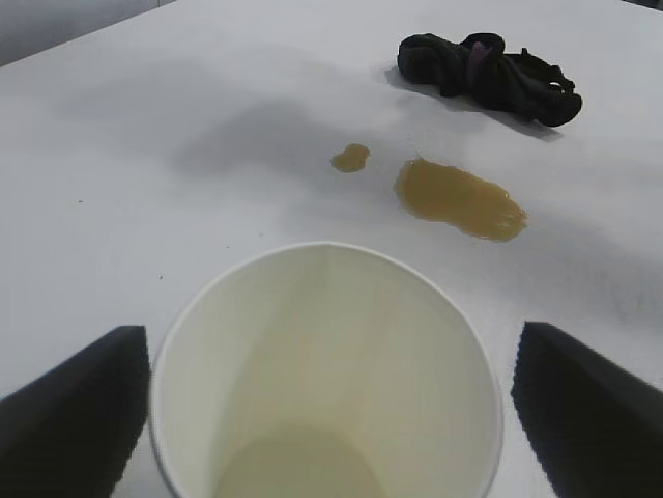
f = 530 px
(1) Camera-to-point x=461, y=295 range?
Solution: 0.250 meters
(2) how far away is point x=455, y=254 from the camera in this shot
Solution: 0.272 meters
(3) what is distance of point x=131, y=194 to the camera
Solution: 0.274 meters
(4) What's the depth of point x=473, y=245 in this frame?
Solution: 0.280 meters
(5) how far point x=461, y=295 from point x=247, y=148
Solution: 0.157 meters
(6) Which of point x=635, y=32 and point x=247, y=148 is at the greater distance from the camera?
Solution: point x=635, y=32
